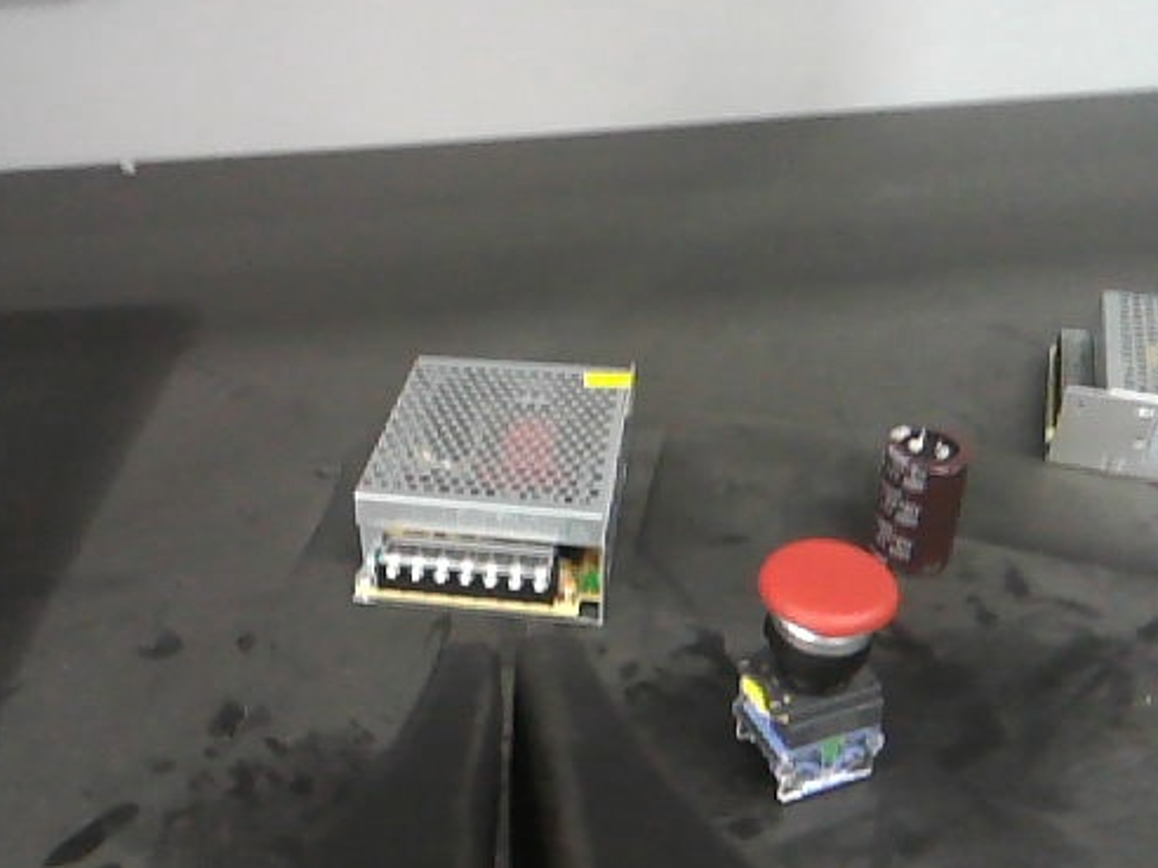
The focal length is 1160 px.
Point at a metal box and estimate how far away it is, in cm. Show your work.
Location: (490, 485)
Edge pixels: (362, 472), (618, 495)
Size in the image = √((618 − 362)² + (495 − 472)²) = 257 px
Real size ≈ 10.0 cm
Distance = focal length × real size ÷ size in the image = 1160 × 10.0 ÷ 257 = 45.1 cm
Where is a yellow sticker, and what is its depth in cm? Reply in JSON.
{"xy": [599, 379], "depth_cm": 50.5}
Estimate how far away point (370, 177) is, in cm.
82.1
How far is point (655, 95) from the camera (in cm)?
88.4
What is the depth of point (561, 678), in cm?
10.5
